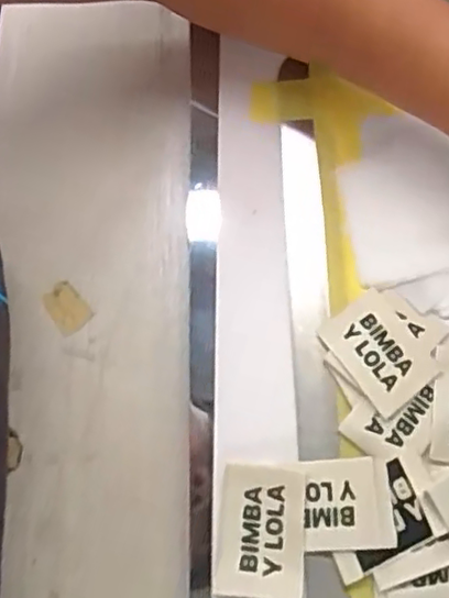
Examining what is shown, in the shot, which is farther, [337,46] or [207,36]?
[207,36]

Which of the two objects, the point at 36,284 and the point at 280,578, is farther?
the point at 36,284

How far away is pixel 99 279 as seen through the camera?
14.03 inches

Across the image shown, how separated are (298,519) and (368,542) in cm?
2.9

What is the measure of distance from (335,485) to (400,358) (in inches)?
2.35

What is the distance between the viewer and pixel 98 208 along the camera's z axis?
36.7cm

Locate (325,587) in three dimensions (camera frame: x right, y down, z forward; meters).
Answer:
(0.042, 0.114, 0.293)

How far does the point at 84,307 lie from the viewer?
13.93 inches

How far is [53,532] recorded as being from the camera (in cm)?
33.2

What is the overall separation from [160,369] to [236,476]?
6.7 cm

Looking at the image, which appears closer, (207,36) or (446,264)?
(446,264)

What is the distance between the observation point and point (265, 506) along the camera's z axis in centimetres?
29.9

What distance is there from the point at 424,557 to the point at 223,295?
0.457ft

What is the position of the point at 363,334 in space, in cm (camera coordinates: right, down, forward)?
(6.3, 1.5, 30.7)

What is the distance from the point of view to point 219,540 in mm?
300

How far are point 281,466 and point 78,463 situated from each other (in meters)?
0.097

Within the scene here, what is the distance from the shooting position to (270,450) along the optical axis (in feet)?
1.000

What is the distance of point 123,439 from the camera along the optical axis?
0.337 m

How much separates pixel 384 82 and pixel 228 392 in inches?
6.09

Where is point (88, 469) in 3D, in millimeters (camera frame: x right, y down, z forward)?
(-60, 75, 336)

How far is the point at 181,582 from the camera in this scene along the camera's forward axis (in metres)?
0.314
